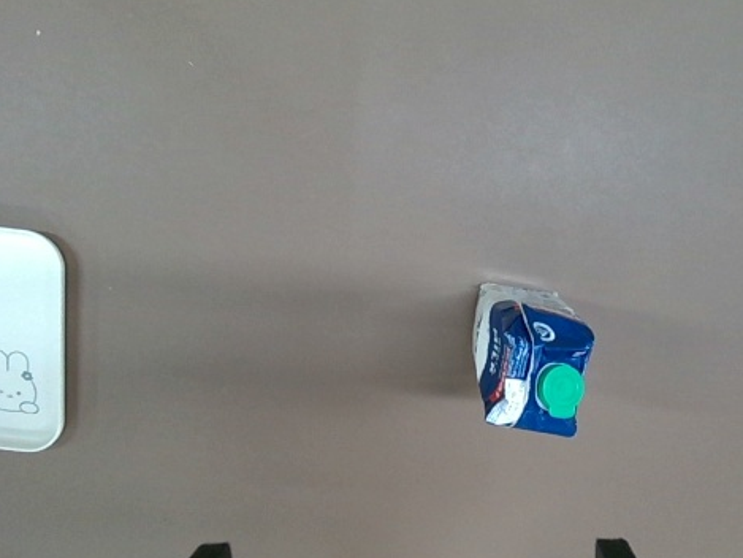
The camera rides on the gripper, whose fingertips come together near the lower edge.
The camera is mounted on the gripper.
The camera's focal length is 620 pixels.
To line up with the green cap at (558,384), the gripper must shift right.
